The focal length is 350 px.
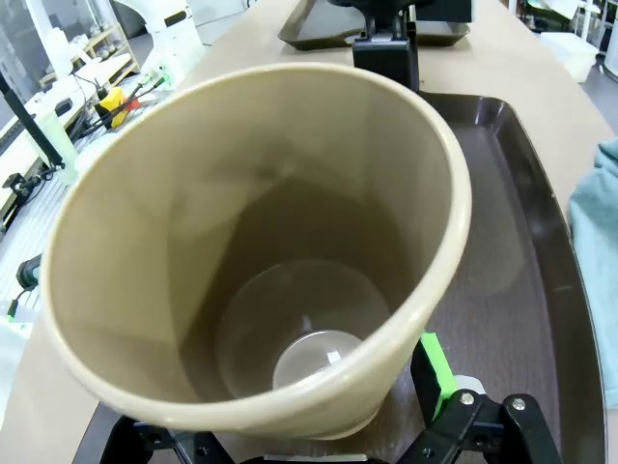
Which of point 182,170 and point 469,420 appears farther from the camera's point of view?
point 182,170

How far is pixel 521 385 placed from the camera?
0.546 feet

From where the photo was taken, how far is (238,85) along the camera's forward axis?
0.100 m

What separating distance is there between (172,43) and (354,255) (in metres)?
0.811

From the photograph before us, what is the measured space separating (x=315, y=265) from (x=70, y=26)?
13.548ft

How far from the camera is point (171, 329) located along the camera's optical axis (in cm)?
10.7

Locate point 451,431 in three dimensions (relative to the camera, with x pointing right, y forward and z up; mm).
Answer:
(36, 77, -50)

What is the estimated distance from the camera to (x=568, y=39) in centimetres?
167.4

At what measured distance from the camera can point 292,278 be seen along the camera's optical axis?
0.157 metres

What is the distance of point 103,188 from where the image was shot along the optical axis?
84 mm

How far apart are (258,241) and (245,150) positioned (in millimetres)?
41

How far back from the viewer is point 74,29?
2572 millimetres

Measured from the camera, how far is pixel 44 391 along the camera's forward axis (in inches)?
8.33

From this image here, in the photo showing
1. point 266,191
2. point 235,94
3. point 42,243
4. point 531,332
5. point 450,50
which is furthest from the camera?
point 42,243

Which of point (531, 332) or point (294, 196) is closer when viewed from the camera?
point (294, 196)

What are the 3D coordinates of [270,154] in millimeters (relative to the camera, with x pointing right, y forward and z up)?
(-15, 118, 30)

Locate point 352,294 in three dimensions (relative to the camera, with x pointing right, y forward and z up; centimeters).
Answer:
(1.8, 15.6, -2.4)

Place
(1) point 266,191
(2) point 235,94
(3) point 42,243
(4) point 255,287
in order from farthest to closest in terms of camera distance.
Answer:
1. (3) point 42,243
2. (4) point 255,287
3. (1) point 266,191
4. (2) point 235,94

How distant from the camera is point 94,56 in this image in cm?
234.0

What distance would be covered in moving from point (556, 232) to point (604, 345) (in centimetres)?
8.6

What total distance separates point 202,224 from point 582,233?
0.261m

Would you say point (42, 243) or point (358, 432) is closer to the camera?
point (358, 432)

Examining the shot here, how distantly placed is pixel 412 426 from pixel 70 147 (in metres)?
0.771
